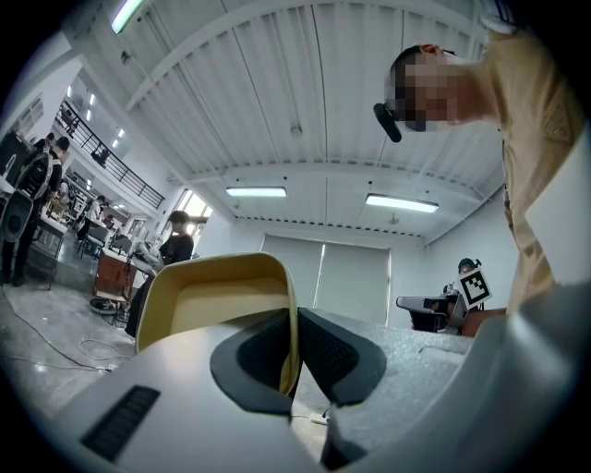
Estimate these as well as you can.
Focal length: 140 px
Seen from the camera, which is farther off, the point at x=321, y=181 or the point at x=375, y=241?
The point at x=375, y=241.

Seen from the camera, which is farther off, the point at x=295, y=239 or the point at x=310, y=299?
The point at x=295, y=239.

Seen from the camera, which is farther off, the point at x=377, y=294 or the point at x=376, y=201?
The point at x=377, y=294.

How far would I have to move to get from the point at x=375, y=241 to the point at x=295, y=239 in a straight line?
About 220 centimetres.

Can you measure the point at x=321, y=181 to the point at x=310, y=299?
About 275 centimetres.

Where along the depth axis is the point at x=323, y=209, counting from the camera?
About 300 centimetres.

